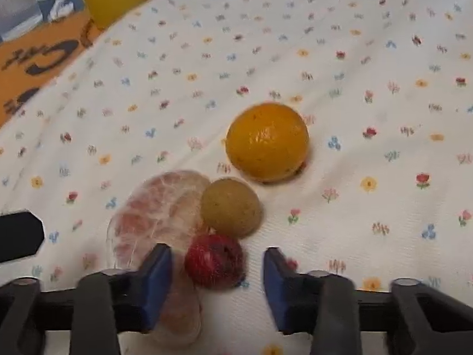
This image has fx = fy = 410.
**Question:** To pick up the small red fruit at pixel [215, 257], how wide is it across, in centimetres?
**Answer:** 2.4 centimetres

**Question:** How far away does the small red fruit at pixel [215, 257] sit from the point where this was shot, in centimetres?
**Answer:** 15.7 centimetres

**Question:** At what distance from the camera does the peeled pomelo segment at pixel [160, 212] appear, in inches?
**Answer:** 7.3 inches

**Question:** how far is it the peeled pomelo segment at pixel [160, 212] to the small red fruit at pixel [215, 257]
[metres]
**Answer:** 0.040 metres

